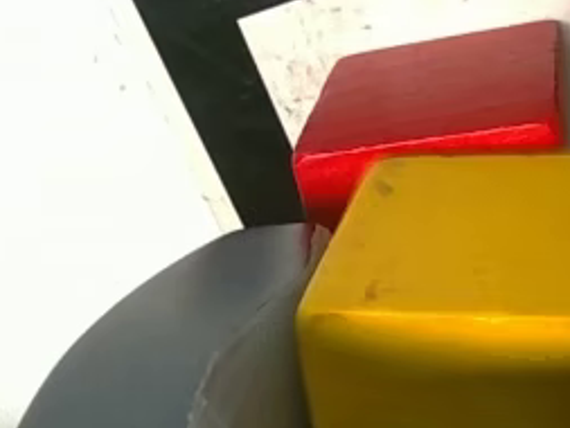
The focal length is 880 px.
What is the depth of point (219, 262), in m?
0.107
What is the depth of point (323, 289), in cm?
10.2
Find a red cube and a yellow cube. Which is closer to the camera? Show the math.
Red cube: at (471, 91), depth: about 13.7 cm
Yellow cube: at (487, 305), depth: about 9.5 cm
Depths: 9.5 < 13.7
Closer: yellow cube
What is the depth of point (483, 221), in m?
0.108
